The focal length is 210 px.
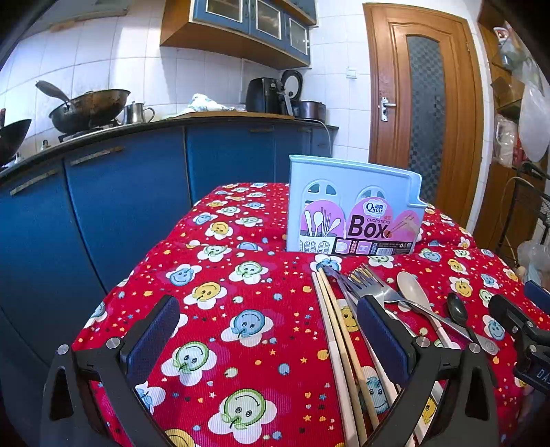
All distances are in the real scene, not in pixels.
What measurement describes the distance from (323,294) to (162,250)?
20.5 cm

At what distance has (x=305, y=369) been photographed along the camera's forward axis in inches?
4.88

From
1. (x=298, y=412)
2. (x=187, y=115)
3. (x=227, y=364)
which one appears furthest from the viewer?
(x=187, y=115)

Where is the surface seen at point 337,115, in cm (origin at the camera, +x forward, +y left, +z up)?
(136.7, -51.1, 91.3)

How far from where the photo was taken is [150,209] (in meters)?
0.555

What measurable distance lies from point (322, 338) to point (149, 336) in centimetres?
12.5

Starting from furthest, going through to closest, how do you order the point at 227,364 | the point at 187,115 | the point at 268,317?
the point at 187,115
the point at 268,317
the point at 227,364

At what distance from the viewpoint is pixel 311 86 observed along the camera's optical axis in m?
1.370

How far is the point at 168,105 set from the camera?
0.889 m

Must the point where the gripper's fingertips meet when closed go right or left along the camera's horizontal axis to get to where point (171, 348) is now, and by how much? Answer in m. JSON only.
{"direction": "left", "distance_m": 0.076}

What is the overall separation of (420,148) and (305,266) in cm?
145.1

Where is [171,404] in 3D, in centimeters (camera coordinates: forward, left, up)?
(9.3, 6.3, -10.9)

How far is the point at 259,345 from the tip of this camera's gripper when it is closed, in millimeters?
49

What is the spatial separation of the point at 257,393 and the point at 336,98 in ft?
5.671

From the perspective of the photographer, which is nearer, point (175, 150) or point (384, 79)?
point (175, 150)

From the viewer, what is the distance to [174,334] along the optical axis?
146mm

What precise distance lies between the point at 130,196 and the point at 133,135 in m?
0.171

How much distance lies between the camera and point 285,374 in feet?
0.398

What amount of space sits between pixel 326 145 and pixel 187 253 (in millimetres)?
1396

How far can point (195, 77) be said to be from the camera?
933 millimetres

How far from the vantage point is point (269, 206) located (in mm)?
396

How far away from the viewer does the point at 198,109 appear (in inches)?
25.52

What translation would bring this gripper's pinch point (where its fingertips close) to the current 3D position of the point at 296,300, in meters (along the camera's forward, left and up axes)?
(0.056, -0.024, -0.024)

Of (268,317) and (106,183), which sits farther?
(106,183)

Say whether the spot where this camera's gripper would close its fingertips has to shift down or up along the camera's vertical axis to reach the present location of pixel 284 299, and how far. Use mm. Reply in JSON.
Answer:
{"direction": "down", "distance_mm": 23}

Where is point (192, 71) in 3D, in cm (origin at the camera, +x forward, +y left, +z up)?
(90.4, 45.4, 95.8)

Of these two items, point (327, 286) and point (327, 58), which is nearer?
point (327, 286)
